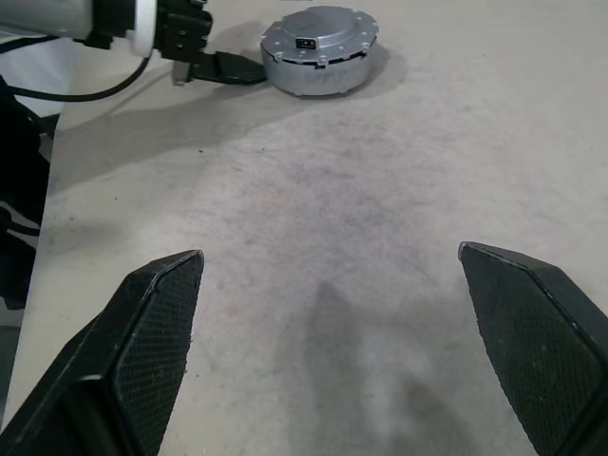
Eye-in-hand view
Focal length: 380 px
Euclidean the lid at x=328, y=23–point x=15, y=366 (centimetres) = 29.5
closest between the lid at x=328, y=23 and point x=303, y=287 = point x=303, y=287
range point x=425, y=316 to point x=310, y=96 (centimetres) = 20.5
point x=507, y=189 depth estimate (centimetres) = 22.4
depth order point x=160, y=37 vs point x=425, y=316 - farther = point x=160, y=37
